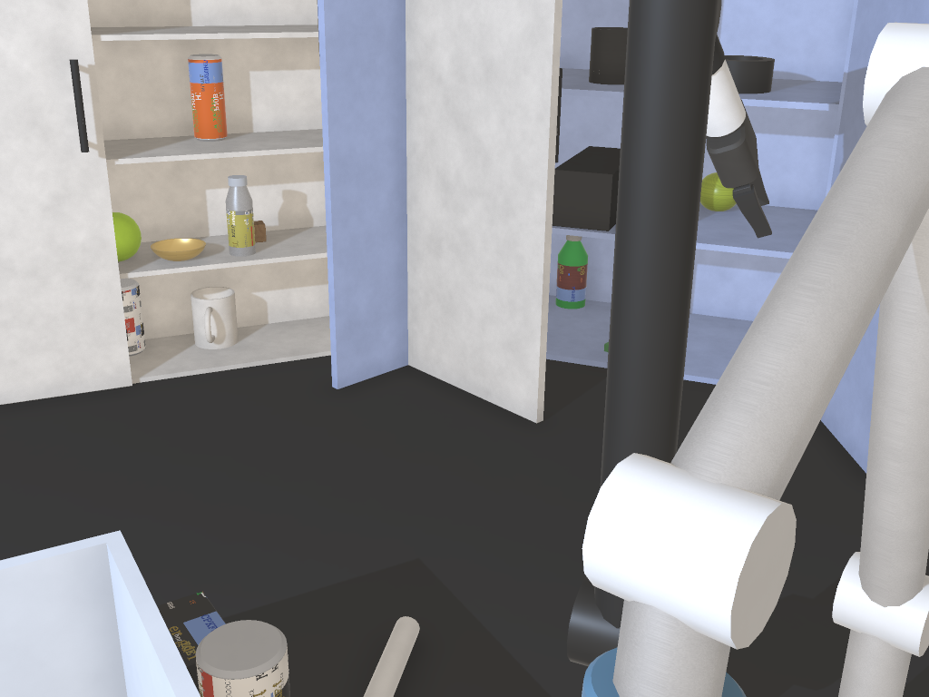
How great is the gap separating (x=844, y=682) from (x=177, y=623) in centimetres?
58.1

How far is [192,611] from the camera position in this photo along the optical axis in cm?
92.0

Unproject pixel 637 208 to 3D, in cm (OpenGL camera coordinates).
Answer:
(10.6, 8.6, -60.8)

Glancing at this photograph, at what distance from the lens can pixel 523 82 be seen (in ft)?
4.372

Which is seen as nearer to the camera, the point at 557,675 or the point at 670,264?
the point at 670,264

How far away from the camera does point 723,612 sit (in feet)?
1.242

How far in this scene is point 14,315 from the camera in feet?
4.839

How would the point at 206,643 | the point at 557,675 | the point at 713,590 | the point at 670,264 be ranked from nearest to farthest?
1. the point at 713,590
2. the point at 670,264
3. the point at 206,643
4. the point at 557,675

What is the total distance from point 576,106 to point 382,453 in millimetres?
843

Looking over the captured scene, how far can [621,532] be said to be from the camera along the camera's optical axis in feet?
1.322

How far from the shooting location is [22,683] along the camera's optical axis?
30.07 inches

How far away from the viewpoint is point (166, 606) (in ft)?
3.038

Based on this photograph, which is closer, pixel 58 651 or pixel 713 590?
pixel 713 590

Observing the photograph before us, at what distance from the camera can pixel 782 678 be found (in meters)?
0.957

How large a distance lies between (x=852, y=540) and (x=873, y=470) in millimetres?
528

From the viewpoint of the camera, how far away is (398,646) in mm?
954

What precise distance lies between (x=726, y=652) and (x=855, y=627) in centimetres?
43.6

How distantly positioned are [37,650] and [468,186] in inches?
35.74

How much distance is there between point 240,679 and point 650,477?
1.646ft

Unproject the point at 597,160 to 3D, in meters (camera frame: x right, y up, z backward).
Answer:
(0.227, 0.322, -1.699)

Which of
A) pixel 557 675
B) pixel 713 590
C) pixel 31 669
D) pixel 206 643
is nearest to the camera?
pixel 713 590

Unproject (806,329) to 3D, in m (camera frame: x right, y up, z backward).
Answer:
(0.153, 0.008, -0.446)
